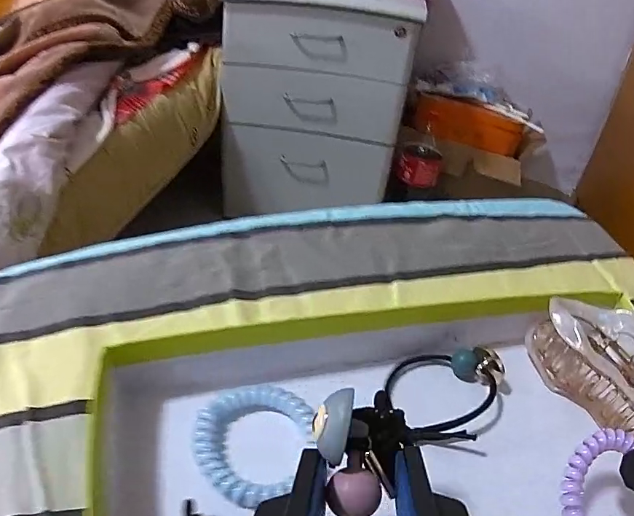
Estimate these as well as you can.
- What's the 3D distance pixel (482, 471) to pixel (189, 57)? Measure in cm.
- 94.3 centimeters
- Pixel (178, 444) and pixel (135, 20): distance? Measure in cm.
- 96.0 centimeters
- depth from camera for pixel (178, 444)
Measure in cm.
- 16.4 centimeters
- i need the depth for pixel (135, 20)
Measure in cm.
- 82.6 centimeters
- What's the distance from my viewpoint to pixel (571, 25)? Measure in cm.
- 102.1 centimeters
